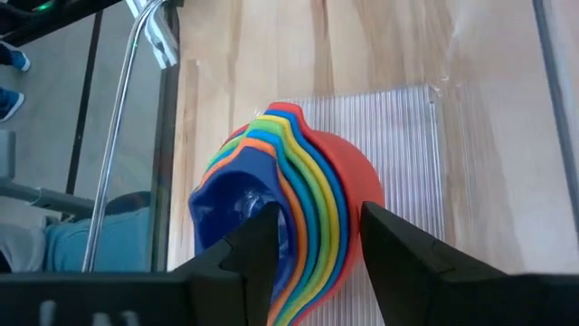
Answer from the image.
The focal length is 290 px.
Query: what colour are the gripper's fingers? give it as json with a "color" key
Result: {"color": "black"}
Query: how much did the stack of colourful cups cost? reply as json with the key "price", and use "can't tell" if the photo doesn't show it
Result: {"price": "can't tell"}
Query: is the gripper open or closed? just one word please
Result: open
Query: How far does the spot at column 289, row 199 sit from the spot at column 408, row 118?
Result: 4.5 inches.
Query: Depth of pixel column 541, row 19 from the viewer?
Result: 6.5 inches.
